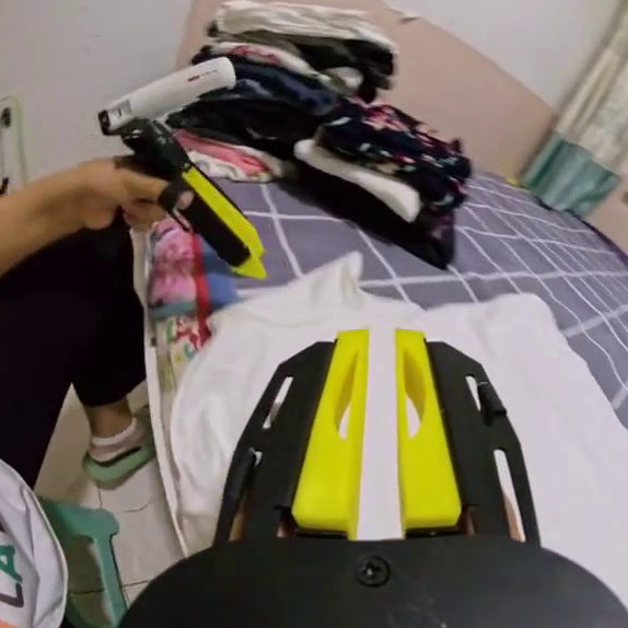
**Question:** In this picture, how far from the camera is the shirt at (545, 417)?
**Answer:** 0.54 meters

**Question:** So how far away from us is point (486, 276) in this picture?
**Answer:** 0.90 meters

**Question:** How far away does point (153, 275) sit from the point where this was shot?
**Answer:** 0.66 meters

**Question:** Could you tell me how far apart the shirt at (545, 417) and point (562, 116) really are?
**Answer:** 2.90 meters

**Question:** How far off is point (562, 116) from whoever took this picture?
**Answer:** 1.81 meters

**Question:** Distance of point (370, 139) from the lens?
**Answer:** 0.76 meters

